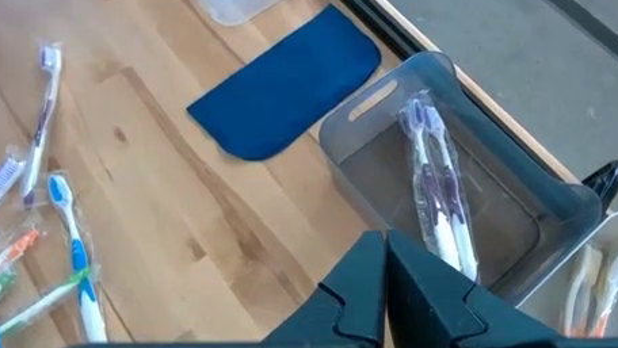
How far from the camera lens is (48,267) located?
402 millimetres

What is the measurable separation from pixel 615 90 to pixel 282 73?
1.40m

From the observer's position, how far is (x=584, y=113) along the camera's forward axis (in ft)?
4.42

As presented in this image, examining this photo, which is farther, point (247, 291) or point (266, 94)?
point (266, 94)

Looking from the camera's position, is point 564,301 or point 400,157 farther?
point 400,157

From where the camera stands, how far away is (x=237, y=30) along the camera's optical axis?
491 mm

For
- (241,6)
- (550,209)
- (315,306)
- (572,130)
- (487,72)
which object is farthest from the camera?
(487,72)

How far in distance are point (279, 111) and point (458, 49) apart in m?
1.21

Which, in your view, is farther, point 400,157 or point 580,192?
point 400,157

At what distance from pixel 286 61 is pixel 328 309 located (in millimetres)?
426

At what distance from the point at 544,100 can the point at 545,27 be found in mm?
307

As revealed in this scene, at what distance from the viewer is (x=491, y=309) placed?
0.07 meters

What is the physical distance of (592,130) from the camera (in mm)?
1319

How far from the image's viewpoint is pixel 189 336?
1.222 ft

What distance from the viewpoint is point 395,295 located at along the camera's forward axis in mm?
91

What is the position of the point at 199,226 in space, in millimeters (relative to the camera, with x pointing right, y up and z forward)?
(-97, -48, 408)

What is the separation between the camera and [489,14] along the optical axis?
59.85 inches

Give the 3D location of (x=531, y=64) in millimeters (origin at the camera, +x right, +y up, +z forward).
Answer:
(753, 372, 1429)

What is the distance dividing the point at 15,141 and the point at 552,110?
4.619 feet

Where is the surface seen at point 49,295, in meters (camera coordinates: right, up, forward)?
(-0.210, -0.099, 0.377)

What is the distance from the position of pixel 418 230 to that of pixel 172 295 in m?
0.22

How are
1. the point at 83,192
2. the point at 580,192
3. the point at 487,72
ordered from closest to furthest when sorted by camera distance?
the point at 580,192 → the point at 83,192 → the point at 487,72

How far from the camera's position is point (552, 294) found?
0.34m
